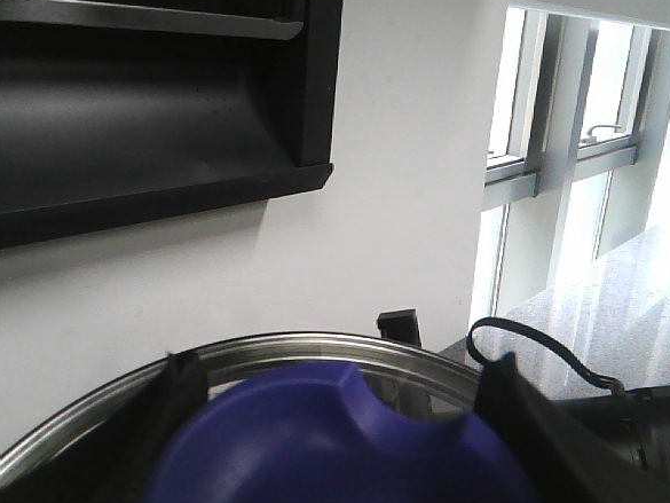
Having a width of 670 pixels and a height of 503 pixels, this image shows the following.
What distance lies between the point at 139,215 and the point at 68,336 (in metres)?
0.11

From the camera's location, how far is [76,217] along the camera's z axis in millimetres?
323

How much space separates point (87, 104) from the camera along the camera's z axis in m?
0.34

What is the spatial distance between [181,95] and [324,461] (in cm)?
34.1

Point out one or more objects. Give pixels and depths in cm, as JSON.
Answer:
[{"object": "blue knob", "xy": [335, 454], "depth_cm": 10.0}]

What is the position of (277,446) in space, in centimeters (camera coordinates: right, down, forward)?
(-1.0, 3.4, 10.0)

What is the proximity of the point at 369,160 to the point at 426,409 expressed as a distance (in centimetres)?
44.3

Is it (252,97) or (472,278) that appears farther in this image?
(472,278)

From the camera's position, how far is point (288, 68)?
1.340 feet

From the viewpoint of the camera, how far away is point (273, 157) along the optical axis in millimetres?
425

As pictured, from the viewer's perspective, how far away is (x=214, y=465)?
0.10 m

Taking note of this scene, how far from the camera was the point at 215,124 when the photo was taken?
403 mm

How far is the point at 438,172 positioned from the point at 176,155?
38.4cm

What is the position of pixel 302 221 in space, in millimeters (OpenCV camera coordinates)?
(-31, -29, 541)

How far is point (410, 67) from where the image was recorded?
0.59 meters

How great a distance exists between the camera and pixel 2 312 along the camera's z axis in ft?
1.19

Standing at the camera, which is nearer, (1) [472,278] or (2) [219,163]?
(2) [219,163]

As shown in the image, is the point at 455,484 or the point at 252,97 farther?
the point at 252,97
